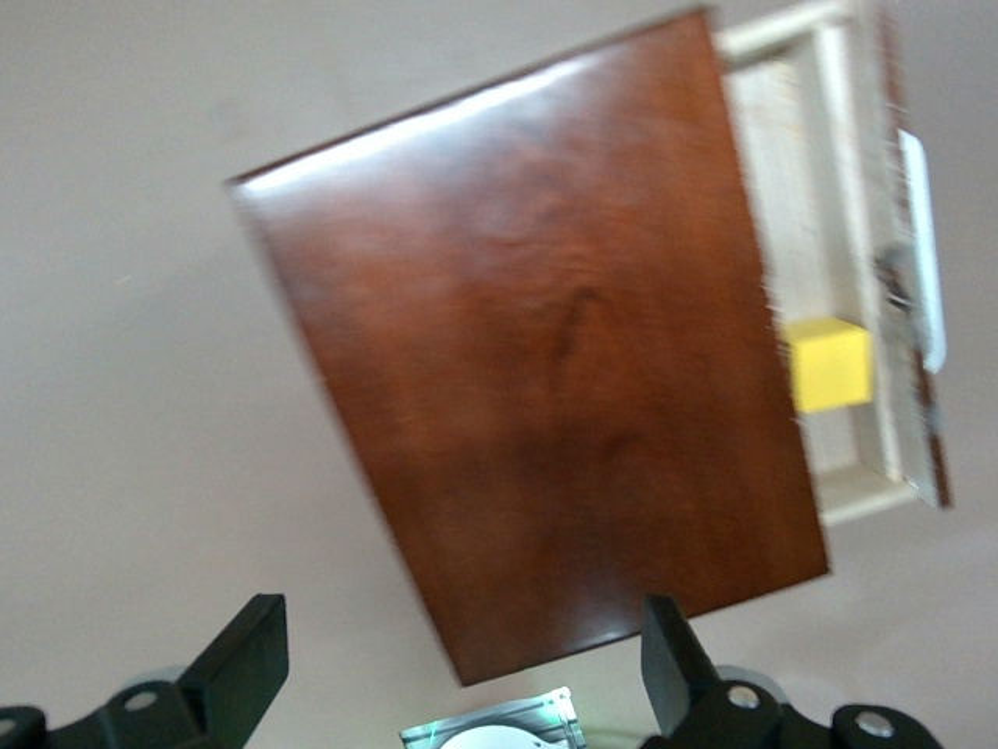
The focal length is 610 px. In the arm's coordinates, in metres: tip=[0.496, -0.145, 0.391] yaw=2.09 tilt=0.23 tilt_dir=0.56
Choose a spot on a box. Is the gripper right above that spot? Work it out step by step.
Box: at (546, 376)
Spot straight below the gripper: (481, 388)
Gap right in the picture ≈ 0.036 m
Gap up in the picture ≈ 0.006 m
Picture right, in the arm's axes = (cos(yaw), sin(yaw)) = (cos(2.09), sin(2.09)) = (-0.496, 0.868)
Picture up, in the arm's axes = (-sin(yaw), cos(yaw)) = (-0.868, -0.496)
Move = gap right × picture right + gap up × picture up = 0.036 × (-0.496, 0.868) + 0.006 × (-0.868, -0.496) = (-0.023, 0.028) m
Target = tip + move = (0.496, -0.145) + (-0.023, 0.028) = (0.473, -0.117) m
Length of the move = √((-0.023)² + 0.028²) = 0.036 m
Lined up (within 0.02 m)? 0.036 ≥ 0.02, so no
